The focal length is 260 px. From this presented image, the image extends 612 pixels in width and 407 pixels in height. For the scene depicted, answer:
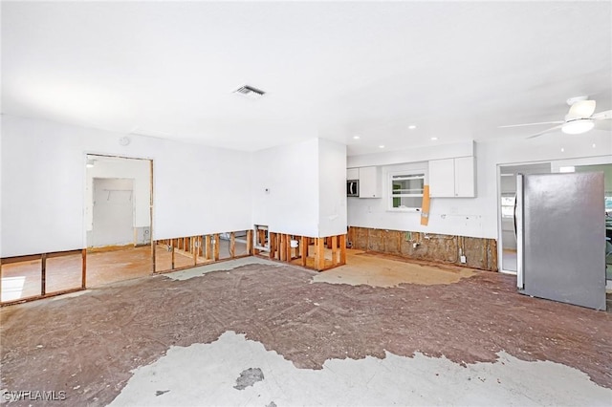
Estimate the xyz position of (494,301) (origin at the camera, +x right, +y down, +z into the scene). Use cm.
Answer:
(266, 138, 371)

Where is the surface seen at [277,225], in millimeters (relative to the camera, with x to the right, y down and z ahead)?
(-650, 518, 6066)

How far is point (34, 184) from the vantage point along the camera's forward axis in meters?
3.89

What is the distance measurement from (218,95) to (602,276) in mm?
5381

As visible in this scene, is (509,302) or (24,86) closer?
(24,86)

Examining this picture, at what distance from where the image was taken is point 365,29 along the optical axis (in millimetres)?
1878

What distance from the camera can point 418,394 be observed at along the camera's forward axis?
1929 millimetres

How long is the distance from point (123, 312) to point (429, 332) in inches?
144

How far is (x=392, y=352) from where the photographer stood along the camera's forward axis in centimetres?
246

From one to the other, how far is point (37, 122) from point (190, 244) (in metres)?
3.42

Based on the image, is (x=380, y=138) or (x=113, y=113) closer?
(x=113, y=113)

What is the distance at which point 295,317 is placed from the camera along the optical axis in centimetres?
318

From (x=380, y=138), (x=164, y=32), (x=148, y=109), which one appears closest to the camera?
(x=164, y=32)

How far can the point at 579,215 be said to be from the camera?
3.59 metres

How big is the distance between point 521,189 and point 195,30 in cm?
478

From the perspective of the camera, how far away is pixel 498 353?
2.43 meters

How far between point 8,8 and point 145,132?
3160mm

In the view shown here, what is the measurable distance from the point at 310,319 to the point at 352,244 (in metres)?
4.78

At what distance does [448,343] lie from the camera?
2.61 metres

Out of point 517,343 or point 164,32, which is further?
point 517,343

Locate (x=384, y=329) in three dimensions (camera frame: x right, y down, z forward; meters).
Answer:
(0.87, 1.38, 2.89)

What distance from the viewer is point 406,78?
2.68 m

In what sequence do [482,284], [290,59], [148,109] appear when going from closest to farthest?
[290,59], [148,109], [482,284]
